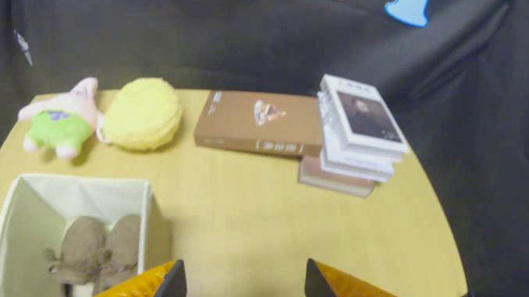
Question: A hand sweeping in sideways from the left side of the frame would come level with which one first, the brown book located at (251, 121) or the yellow fluffy ball?
[A] the brown book
[B] the yellow fluffy ball
Answer: B

Question: Should a centred tool travel towards or away from the left side of the frame to grab the yellow fluffy ball?
[A] away from
[B] towards
Answer: B

